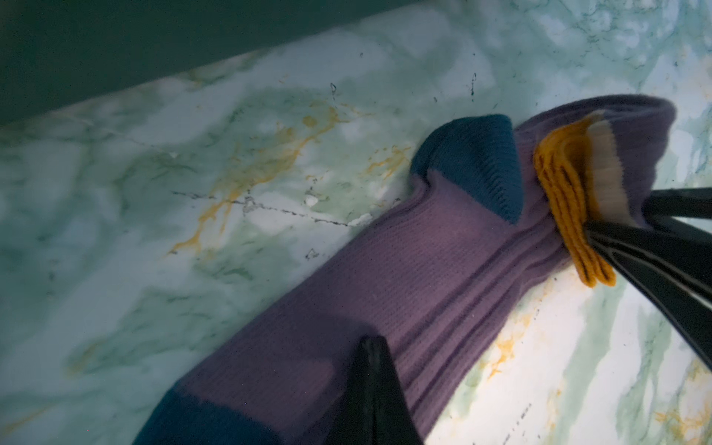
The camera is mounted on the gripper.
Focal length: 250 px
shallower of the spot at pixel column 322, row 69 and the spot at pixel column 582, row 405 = spot at pixel column 322, row 69
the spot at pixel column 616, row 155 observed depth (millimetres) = 99
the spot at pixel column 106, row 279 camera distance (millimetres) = 76
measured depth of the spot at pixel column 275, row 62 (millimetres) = 97
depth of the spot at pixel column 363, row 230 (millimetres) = 103
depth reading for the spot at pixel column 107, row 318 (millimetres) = 75
